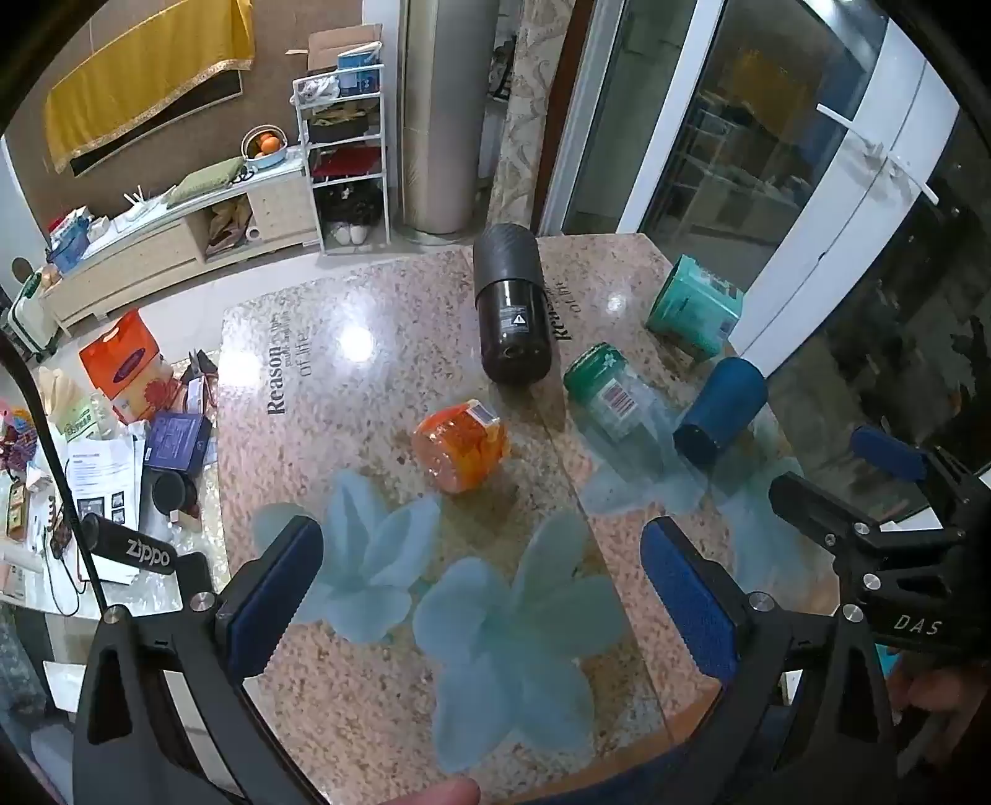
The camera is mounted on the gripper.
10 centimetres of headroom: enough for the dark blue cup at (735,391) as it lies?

yes

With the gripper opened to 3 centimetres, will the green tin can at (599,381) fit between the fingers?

no

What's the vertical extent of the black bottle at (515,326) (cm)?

roughly 7.7 centimetres

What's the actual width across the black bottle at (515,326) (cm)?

roughly 6.8 centimetres

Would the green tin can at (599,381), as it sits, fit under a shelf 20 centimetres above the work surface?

yes

